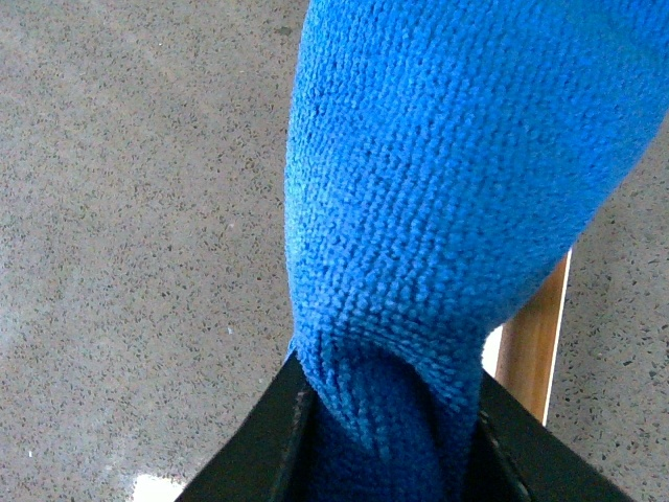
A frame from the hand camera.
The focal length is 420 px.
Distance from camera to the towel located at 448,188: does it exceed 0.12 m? No
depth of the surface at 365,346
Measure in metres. Roughly 0.07 m
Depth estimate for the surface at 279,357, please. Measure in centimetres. Roughly 25 cm
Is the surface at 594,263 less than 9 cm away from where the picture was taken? No
